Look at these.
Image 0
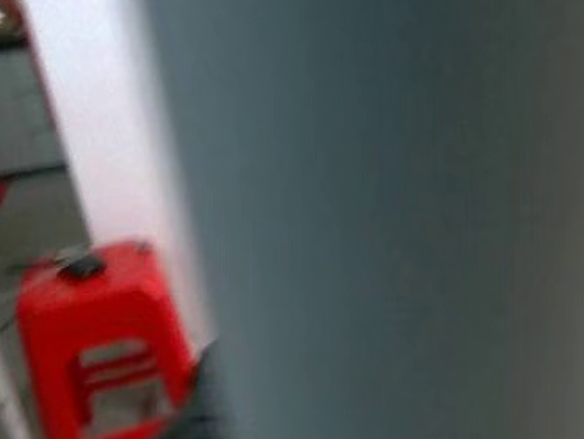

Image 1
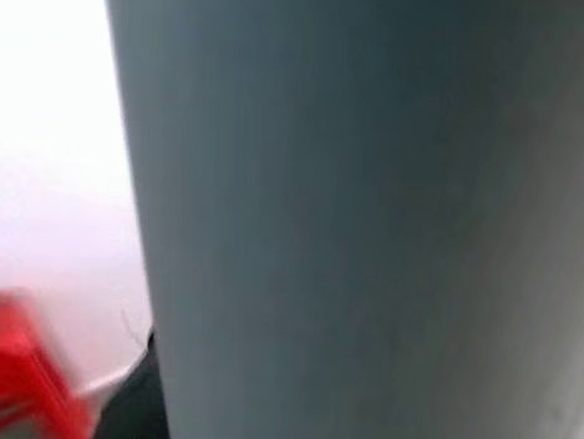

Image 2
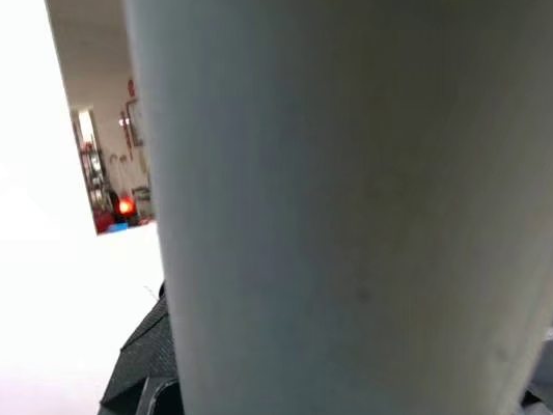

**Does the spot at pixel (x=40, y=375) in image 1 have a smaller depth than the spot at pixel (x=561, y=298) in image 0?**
No

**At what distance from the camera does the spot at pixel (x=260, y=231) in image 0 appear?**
5.1 cm

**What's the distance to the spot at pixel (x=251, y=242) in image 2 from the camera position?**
5.1 cm

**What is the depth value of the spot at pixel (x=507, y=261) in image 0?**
4.7 cm

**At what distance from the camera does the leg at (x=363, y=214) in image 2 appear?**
4.8 cm

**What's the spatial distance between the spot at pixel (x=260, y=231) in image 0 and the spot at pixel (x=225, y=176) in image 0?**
0.5 cm

